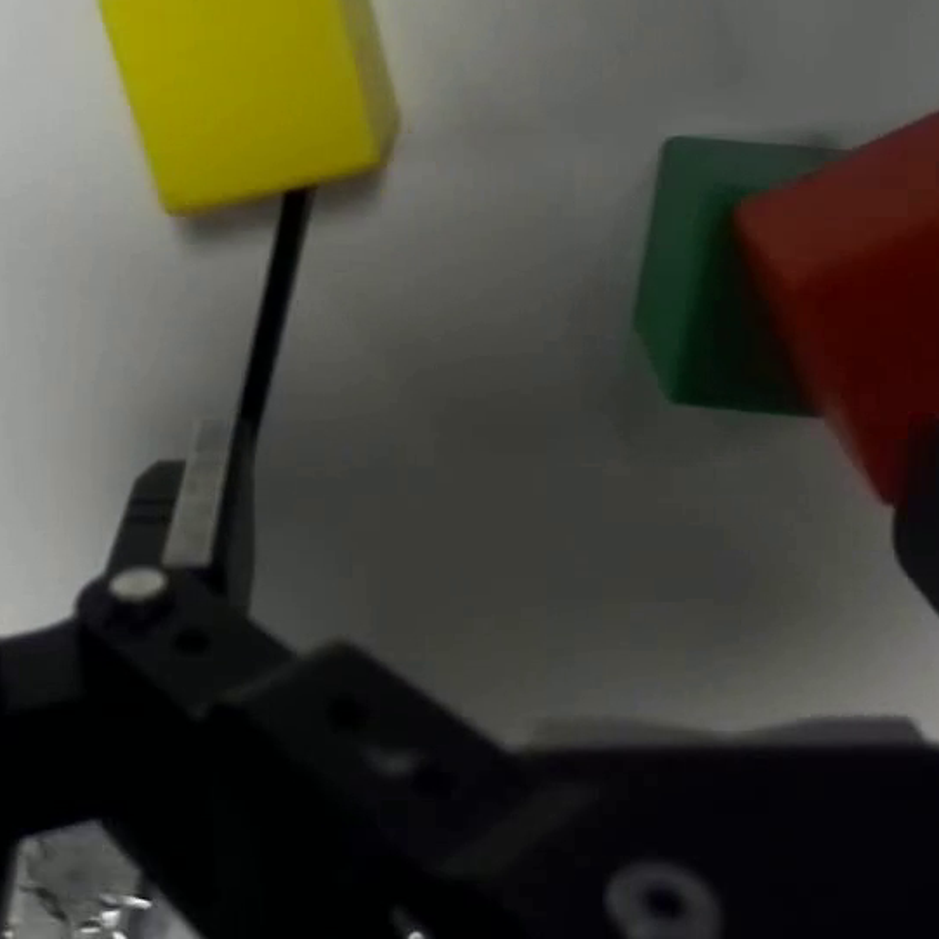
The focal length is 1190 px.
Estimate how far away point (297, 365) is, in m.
0.32
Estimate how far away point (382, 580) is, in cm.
33.9
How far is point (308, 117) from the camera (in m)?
0.24
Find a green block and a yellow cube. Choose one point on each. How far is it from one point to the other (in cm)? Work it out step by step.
Green block: pixel (703, 316), depth ≈ 25.0 cm
Yellow cube: pixel (249, 51), depth ≈ 24.0 cm
Offset in the image plane ≈ 10.9 cm
Depth offset = 25.0 − 24.0 = 1.0 cm
Total distance = √(offset in the image plane² + depth offset²) = √(10.9² + 1.0²) = 10.9 cm
